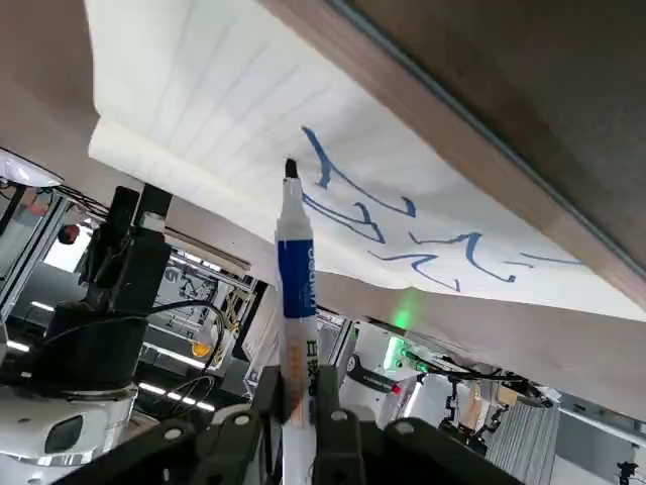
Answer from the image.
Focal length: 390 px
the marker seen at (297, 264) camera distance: 12.7 cm
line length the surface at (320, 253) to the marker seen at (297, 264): 16.2 cm
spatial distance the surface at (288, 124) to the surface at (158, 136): 8.7 cm
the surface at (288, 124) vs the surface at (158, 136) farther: The surface at (158, 136)
